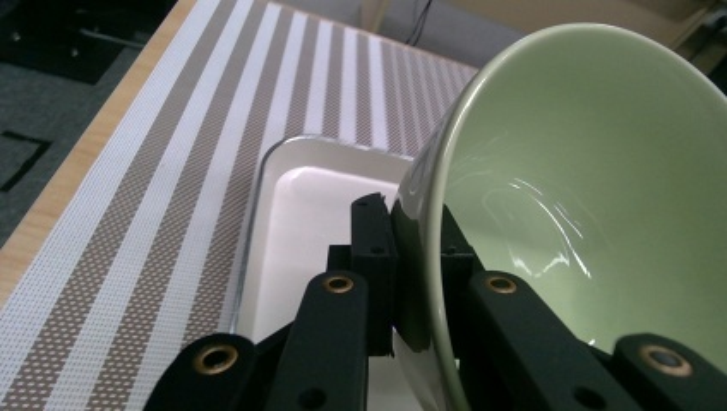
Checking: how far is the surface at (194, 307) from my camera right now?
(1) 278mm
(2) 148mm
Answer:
(2) 148mm
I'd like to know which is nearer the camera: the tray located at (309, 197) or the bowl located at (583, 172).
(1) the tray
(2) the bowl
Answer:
(2) the bowl
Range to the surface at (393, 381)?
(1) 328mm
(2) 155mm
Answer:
(2) 155mm
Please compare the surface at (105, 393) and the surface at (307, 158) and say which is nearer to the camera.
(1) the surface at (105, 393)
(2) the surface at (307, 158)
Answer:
(1) the surface at (105, 393)
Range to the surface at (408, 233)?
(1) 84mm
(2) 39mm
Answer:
(1) 84mm
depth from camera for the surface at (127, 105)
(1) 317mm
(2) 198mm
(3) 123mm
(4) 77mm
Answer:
(2) 198mm
